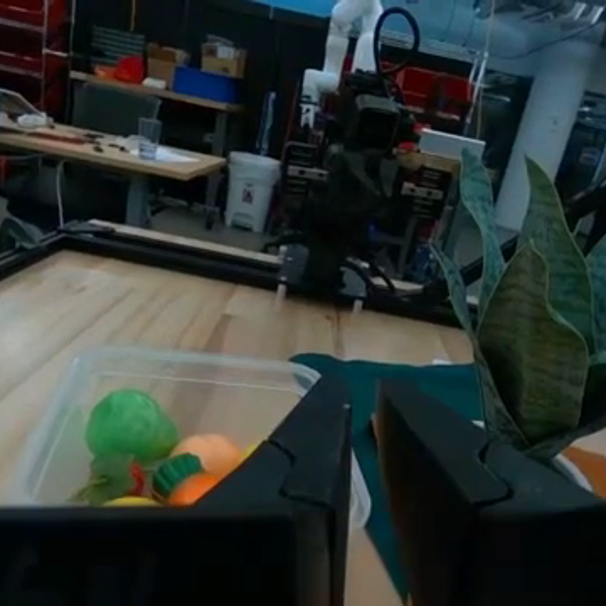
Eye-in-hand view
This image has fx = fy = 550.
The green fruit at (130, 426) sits 10.5 in from the gripper's fingertips.
